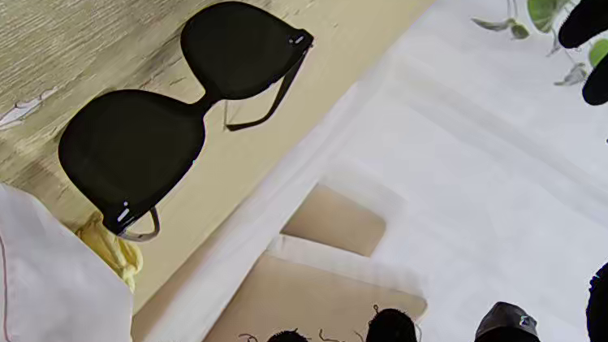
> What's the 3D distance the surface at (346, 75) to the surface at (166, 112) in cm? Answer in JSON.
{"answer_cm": 40}
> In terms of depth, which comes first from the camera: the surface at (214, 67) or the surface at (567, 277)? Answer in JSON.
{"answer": "surface at (214, 67)"}
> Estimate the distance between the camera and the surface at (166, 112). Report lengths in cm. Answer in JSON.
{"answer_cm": 23}
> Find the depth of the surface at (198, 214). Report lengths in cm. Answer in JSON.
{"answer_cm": 44}
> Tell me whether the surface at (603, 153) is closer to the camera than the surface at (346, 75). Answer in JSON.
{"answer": false}
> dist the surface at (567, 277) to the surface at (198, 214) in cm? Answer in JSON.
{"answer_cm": 51}
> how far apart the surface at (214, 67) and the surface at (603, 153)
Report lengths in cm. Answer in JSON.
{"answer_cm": 74}
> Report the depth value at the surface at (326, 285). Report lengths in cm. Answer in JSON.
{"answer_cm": 55}
